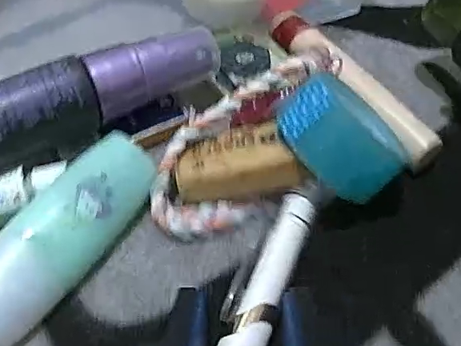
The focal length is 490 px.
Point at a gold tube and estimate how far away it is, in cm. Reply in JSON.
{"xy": [239, 164], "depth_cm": 14.2}
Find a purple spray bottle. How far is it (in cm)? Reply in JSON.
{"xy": [86, 97], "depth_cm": 14.0}
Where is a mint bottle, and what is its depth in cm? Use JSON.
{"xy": [54, 240], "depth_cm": 12.4}
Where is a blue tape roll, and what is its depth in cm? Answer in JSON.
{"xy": [339, 135], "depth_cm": 13.1}
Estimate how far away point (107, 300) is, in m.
0.13
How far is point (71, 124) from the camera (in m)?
0.14
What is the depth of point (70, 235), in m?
0.13
